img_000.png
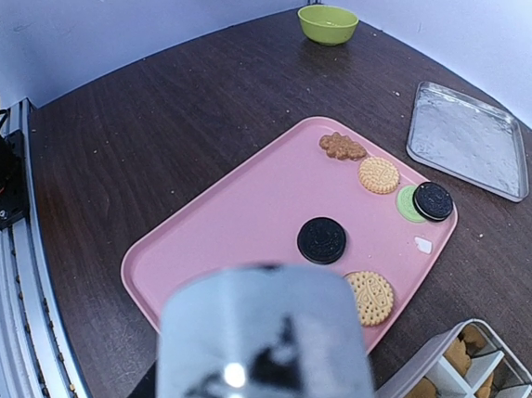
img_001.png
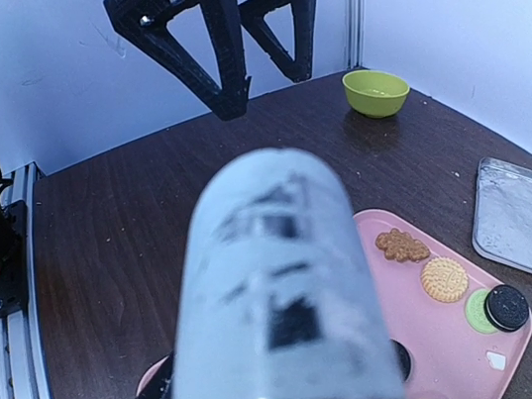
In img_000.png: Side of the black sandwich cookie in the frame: right.
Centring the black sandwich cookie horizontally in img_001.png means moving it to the left.
